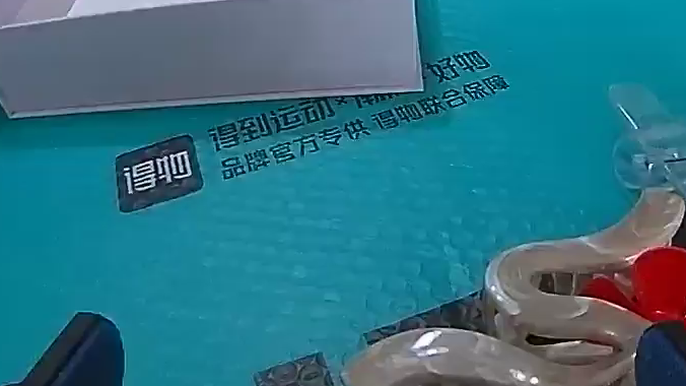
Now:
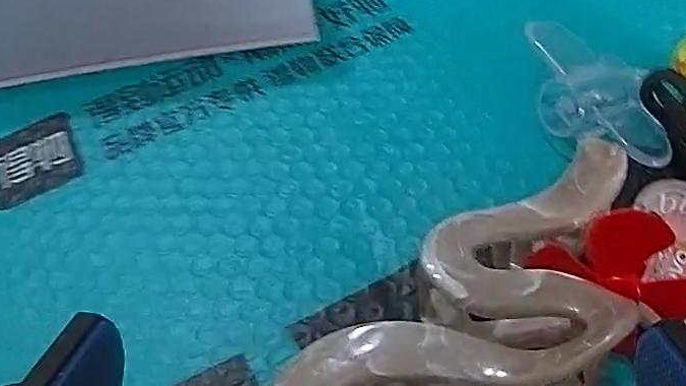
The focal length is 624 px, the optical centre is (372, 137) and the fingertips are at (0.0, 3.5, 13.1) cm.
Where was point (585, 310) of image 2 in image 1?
[621, 334]
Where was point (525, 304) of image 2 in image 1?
[570, 325]
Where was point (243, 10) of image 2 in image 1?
[355, 59]
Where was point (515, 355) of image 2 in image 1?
[554, 367]
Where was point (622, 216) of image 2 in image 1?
[662, 252]
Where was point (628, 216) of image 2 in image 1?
[667, 253]
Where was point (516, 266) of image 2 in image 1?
[572, 294]
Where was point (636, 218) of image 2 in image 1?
[675, 255]
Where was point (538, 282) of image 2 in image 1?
[585, 308]
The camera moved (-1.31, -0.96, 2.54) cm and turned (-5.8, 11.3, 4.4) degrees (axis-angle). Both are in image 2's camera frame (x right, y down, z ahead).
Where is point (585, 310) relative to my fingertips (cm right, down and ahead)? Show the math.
Same point in image 1: (621, 334)
Lens distortion: too large to triangulate
Depth ≈ 14.9 cm
Right of the camera ≈ 5.4 cm
Down from the camera ≈ 4.4 cm
From the fingertips = (right, down, depth) - fingertips = (5.4, 4.4, 14.9) - (0.0, 3.5, 13.1) = (5.4, 0.9, 1.8) cm
Between the fingers? no
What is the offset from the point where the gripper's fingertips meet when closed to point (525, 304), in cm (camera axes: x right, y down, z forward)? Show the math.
Same point in image 1: (570, 325)
Lens distortion: too large to triangulate
Depth ≈ 15.0 cm
Right of the camera ≈ 3.8 cm
Down from the camera ≈ 4.2 cm
From the fingertips = (right, down, depth) - fingertips = (3.8, 4.2, 15.0) - (0.0, 3.5, 13.1) = (3.8, 0.7, 1.9) cm
Between the fingers? no
